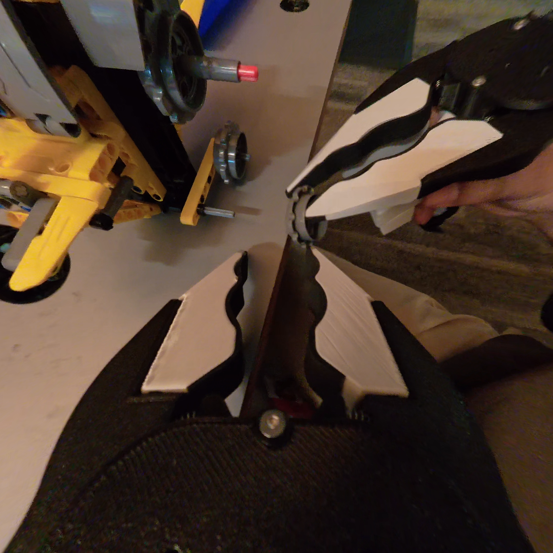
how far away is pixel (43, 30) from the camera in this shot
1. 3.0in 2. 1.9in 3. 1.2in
1.
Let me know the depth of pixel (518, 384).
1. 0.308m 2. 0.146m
2.
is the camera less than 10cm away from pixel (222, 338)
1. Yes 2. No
1.
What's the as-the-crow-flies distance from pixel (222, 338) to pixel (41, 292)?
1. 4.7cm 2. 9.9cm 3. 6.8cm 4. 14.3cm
4.
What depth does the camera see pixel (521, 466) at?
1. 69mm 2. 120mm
2.
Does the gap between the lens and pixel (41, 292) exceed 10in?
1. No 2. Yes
1.
